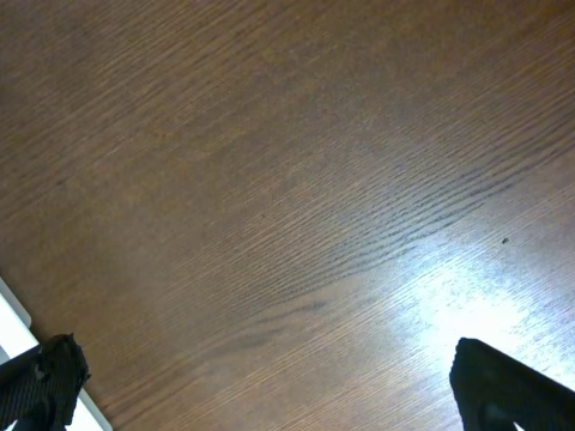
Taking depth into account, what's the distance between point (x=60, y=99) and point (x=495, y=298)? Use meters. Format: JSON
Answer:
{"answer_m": 0.334}
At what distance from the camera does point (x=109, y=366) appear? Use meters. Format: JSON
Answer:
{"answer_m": 0.273}
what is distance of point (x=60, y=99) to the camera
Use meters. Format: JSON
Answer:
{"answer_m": 0.233}
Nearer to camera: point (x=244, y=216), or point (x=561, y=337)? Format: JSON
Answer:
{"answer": "point (x=244, y=216)"}
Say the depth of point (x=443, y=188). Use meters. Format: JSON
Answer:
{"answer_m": 0.278}
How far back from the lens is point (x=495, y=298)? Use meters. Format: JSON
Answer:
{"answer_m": 0.301}
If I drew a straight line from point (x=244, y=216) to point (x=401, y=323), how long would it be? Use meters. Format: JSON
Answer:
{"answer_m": 0.143}
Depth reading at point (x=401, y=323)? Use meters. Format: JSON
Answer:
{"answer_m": 0.296}
